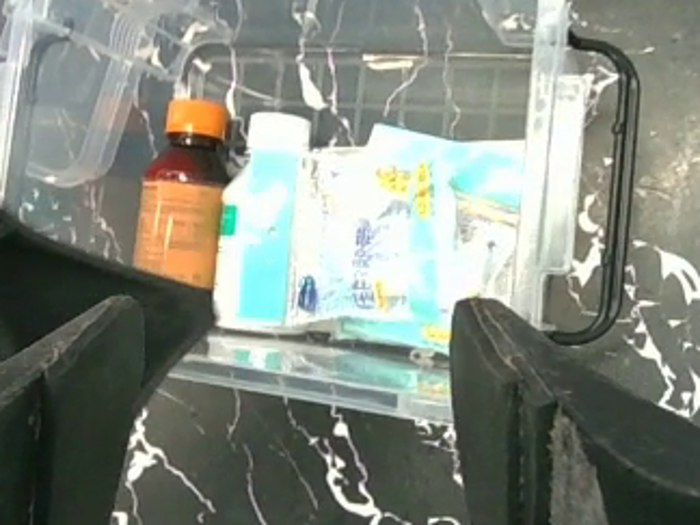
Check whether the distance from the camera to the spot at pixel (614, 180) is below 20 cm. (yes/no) No
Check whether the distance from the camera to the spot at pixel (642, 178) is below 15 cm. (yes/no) No
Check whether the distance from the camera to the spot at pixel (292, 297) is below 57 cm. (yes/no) Yes
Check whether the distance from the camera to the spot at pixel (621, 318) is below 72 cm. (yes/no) Yes
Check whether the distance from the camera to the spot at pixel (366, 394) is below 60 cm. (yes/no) Yes
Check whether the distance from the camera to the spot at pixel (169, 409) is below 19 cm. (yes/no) No
